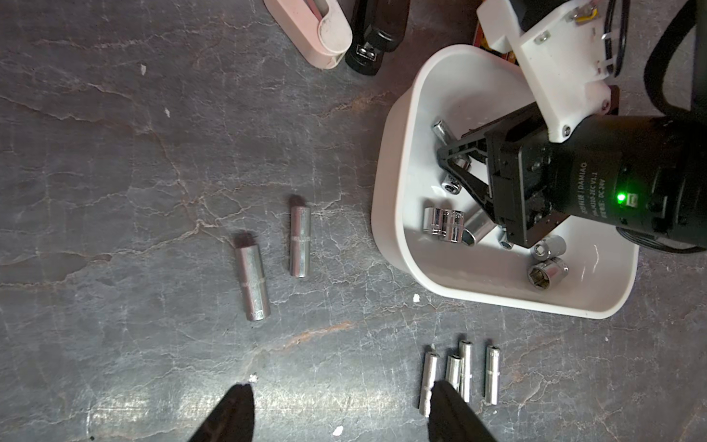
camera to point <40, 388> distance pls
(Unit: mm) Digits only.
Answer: 185
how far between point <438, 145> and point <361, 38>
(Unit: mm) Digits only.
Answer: 106
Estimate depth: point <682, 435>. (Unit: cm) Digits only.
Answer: 43.2
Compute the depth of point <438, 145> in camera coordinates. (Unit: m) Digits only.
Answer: 0.290
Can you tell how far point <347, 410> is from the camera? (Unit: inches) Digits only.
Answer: 10.2
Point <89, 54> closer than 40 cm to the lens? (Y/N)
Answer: Y
